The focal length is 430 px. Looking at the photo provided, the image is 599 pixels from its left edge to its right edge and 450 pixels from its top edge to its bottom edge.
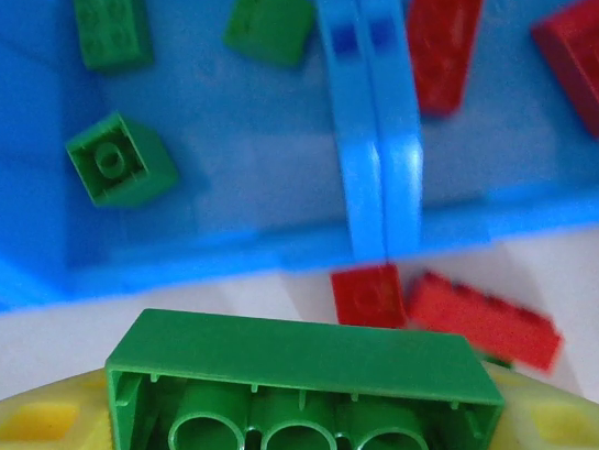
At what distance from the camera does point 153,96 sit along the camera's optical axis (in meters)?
0.240

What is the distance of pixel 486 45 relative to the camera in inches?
8.54

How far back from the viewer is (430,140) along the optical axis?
0.723 feet

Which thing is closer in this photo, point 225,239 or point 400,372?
point 400,372

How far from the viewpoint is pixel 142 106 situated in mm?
241

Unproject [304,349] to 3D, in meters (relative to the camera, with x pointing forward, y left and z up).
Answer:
(0.073, -0.001, -0.021)

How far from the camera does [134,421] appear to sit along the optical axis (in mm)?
77

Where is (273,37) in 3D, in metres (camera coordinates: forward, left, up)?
(0.214, 0.013, 0.093)

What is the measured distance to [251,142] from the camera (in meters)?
0.233

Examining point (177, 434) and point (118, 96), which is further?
point (118, 96)

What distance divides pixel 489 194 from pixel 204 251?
0.142 metres

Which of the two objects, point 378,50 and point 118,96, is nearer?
point 378,50

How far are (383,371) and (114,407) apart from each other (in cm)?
4.4

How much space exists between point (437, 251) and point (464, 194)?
6.1cm

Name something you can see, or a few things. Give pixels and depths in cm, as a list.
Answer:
- long green lego (304,401): 7.0 cm

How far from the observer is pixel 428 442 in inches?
3.09

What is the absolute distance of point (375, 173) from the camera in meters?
0.126
